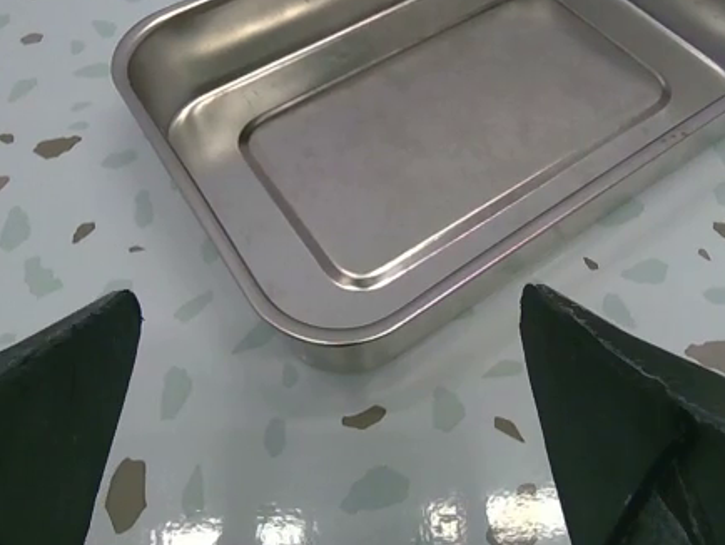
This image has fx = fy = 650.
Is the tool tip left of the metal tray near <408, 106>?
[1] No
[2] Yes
[2]
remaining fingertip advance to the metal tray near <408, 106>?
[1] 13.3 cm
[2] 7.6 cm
[1]
